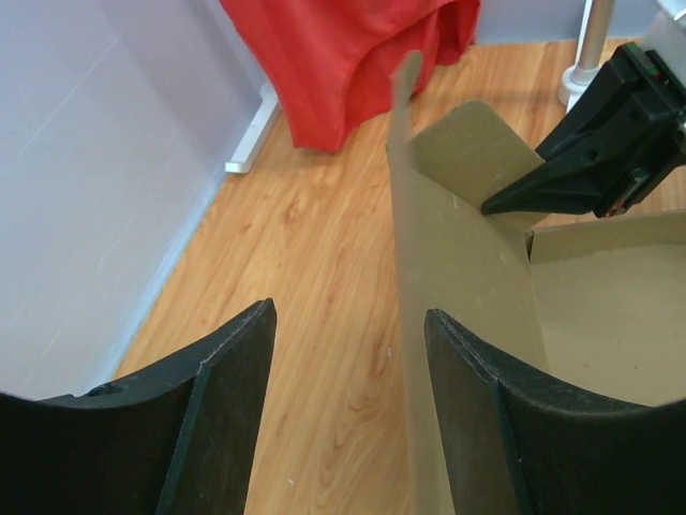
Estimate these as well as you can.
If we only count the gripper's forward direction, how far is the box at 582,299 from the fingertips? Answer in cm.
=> ~15.1 centimetres
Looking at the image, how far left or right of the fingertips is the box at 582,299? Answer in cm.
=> 22.1 centimetres to the right
